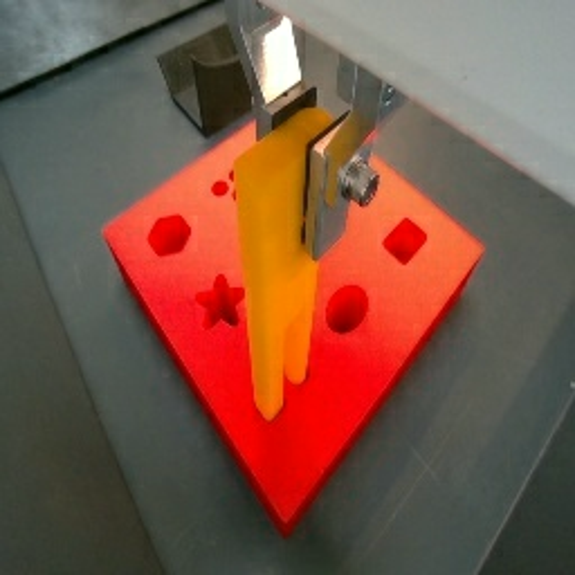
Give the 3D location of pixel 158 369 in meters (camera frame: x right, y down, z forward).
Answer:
(-0.102, 0.050, 0.293)

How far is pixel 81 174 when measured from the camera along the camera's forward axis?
1.315 feet

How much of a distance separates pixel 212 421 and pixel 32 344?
0.490ft

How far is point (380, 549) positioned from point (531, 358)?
0.598 feet

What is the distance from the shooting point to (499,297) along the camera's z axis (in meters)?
0.33

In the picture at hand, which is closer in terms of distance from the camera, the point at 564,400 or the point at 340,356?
the point at 340,356

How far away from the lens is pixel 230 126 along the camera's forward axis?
44.1 cm

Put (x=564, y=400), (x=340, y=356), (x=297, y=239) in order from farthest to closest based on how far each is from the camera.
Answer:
(x=564, y=400) > (x=340, y=356) > (x=297, y=239)

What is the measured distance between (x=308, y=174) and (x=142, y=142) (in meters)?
0.36

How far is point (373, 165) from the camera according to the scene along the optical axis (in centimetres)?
33.4

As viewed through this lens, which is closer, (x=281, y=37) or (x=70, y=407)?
(x=281, y=37)

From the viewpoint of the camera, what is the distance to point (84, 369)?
29.3 centimetres

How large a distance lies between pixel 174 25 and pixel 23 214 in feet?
1.09

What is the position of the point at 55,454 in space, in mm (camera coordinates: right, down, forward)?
(-149, 82, 230)

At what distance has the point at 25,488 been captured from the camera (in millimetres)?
206

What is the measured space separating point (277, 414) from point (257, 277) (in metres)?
0.10

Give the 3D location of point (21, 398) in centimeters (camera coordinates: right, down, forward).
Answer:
(-17.8, 5.6, 23.8)

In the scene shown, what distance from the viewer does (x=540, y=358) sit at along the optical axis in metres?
0.30

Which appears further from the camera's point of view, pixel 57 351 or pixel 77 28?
pixel 77 28

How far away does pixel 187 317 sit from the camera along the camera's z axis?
0.846 ft

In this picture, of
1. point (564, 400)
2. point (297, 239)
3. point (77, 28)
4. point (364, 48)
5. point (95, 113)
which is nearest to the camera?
point (364, 48)

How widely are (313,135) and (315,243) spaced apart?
30 mm

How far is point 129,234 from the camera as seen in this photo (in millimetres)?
293
